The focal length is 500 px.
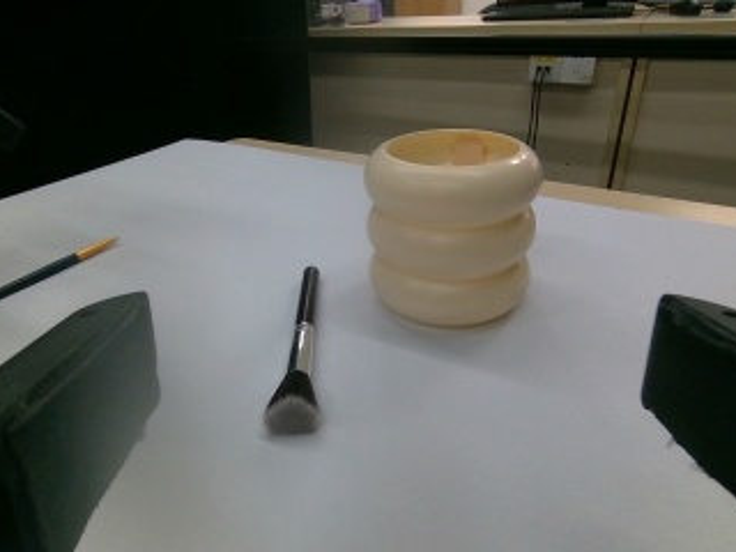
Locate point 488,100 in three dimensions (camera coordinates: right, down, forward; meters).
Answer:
(0.370, -0.542, 1.543)

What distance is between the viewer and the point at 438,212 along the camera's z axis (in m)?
0.263

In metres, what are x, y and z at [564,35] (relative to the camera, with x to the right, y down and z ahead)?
(0.417, -0.511, 1.066)

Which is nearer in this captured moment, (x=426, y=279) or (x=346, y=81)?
(x=426, y=279)

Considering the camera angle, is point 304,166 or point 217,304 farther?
point 304,166

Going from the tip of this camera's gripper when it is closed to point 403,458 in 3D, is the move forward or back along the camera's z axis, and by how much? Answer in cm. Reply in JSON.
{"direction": "forward", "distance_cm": 11.0}

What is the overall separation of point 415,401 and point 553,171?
1.453 m

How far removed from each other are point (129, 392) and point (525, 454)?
191mm

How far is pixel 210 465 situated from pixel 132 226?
1.022ft

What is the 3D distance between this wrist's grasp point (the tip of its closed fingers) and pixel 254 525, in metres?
0.135

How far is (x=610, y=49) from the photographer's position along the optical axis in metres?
1.027

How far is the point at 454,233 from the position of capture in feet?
0.892

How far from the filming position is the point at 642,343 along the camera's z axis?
285 mm

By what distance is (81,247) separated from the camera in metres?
0.426

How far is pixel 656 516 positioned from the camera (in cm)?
19.4

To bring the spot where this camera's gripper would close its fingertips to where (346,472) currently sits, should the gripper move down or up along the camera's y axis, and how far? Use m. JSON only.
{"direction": "down", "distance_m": 0.079}

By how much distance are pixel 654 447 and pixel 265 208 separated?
0.375 m

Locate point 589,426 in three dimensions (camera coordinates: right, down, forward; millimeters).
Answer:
(103, 70, 235)

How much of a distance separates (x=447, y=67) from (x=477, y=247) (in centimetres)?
145.3

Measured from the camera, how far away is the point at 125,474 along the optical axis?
21.9cm

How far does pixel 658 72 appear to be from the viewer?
1.315 m

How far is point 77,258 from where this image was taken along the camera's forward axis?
1.315 feet

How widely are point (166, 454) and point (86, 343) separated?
0.186m

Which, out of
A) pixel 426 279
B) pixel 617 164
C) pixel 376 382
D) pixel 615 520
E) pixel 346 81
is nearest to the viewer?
pixel 615 520

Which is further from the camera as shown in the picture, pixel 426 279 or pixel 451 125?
pixel 451 125

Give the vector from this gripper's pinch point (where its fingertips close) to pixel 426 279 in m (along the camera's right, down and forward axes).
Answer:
(0.028, -0.004, 0.177)

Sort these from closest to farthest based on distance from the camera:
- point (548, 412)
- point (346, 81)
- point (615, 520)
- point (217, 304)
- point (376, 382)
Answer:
1. point (615, 520)
2. point (548, 412)
3. point (376, 382)
4. point (217, 304)
5. point (346, 81)
